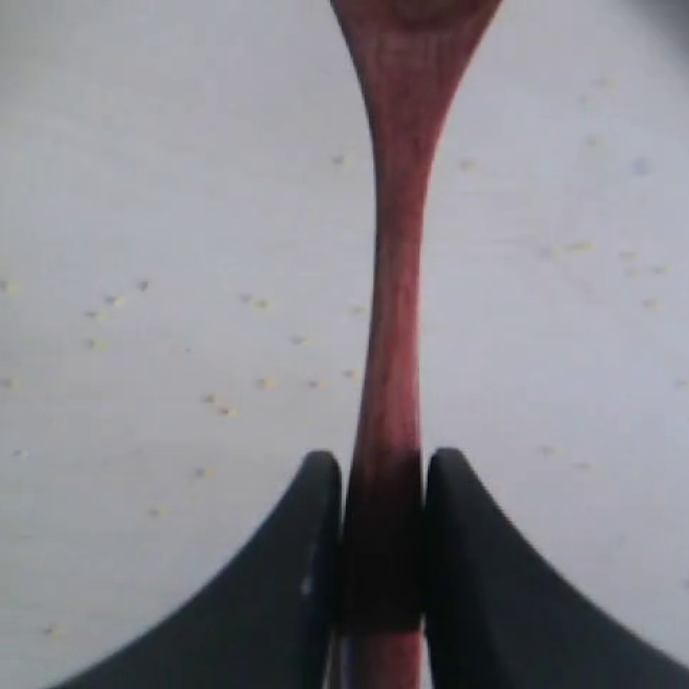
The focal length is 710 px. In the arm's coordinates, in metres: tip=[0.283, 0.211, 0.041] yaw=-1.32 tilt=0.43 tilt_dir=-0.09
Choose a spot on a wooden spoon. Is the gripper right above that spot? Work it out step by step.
Wooden spoon: pixel (412, 46)
Going straight down, the gripper lands at: (382, 501)
Error right in the image: about -0.001 m
Error up in the image: about 0.070 m
Image right, in the arm's axes = (cos(yaw), sin(yaw)) = (cos(-1.32), sin(-1.32)) = (0.248, -0.969)
Image up, in the arm's axes = (-sin(yaw), cos(yaw)) = (0.969, 0.248)
Move = error right * image right + error up * image up = -0.001 * (0.248, -0.969) + 0.070 * (0.969, 0.248) = (0.068, 0.018) m
Target = tip + move = (0.283, 0.211) + (0.068, 0.018) = (0.351, 0.229) m
Distance to move = sqrt(0.068^2 + 0.018^2) = 0.070 m
Lined up (within 0.02 m)? 0.070 >= 0.02, so no
